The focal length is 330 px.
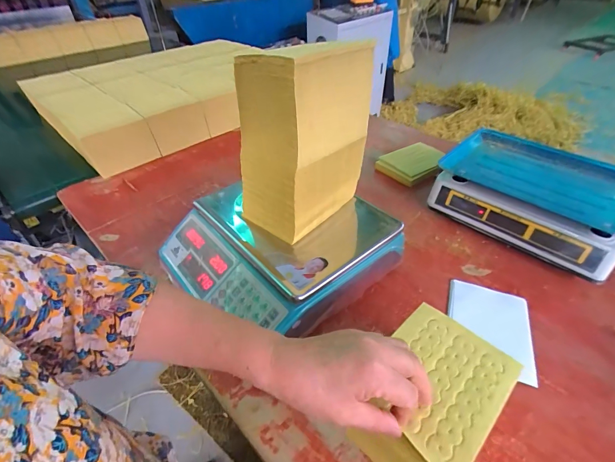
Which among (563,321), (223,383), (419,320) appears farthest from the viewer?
(563,321)

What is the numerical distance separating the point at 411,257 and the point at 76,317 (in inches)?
20.35

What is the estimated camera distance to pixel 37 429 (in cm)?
18.2

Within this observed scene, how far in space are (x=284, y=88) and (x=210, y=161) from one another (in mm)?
552

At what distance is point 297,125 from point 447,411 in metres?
0.349

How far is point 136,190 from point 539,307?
86.0 cm

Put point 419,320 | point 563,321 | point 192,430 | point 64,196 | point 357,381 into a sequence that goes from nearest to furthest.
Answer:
1. point 357,381
2. point 419,320
3. point 563,321
4. point 64,196
5. point 192,430

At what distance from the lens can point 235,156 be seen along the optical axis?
2.911ft

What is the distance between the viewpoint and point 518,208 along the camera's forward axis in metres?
0.597

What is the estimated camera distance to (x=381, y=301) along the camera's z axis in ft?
1.792

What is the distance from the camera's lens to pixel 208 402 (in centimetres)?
93.6

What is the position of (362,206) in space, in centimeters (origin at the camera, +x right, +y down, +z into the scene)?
(9.9, -4.5, 59.4)

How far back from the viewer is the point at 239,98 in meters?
0.444

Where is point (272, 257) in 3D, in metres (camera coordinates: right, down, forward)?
(-0.052, 0.039, 0.486)

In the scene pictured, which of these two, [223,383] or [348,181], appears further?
[348,181]

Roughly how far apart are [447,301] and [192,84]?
0.935 meters

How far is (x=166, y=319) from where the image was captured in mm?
292

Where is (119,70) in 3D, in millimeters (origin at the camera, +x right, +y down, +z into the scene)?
(-633, -541, 1115)

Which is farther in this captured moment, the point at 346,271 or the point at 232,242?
the point at 232,242

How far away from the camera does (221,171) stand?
2.788 feet

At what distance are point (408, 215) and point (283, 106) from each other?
404mm

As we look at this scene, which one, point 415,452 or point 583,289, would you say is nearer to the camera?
point 415,452

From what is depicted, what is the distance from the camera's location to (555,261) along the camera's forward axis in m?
0.576
